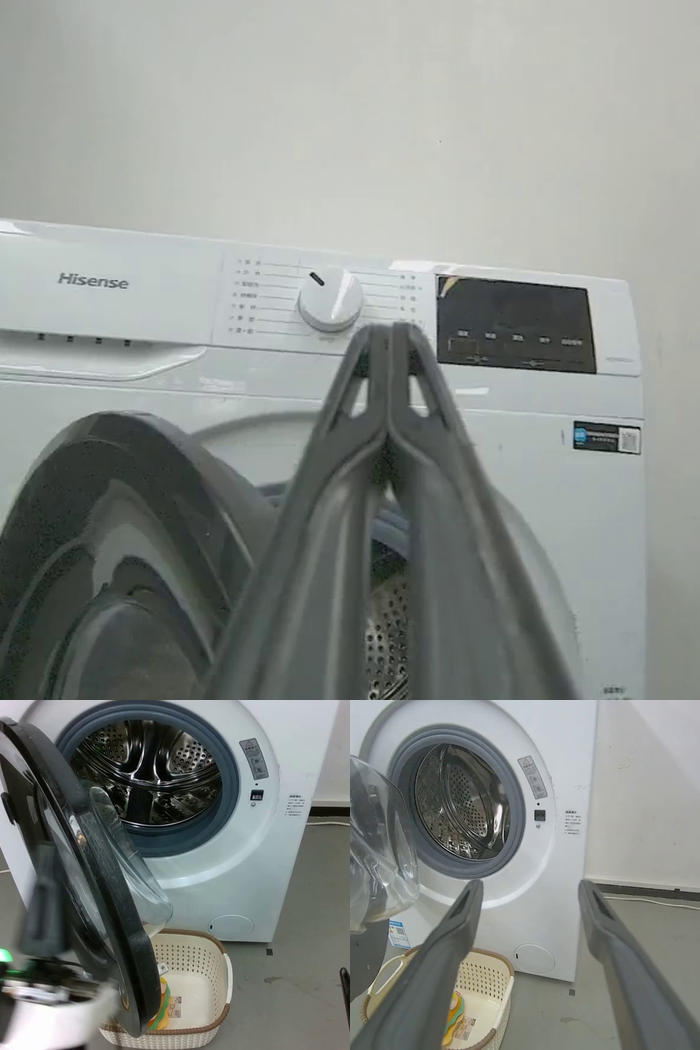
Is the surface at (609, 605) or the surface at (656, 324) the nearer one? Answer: The surface at (609, 605).
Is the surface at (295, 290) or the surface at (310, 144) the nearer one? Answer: The surface at (295, 290).
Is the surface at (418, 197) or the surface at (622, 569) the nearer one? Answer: The surface at (622, 569).
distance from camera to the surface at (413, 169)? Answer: 1007 millimeters.
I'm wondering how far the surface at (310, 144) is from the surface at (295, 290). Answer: 563 millimeters.
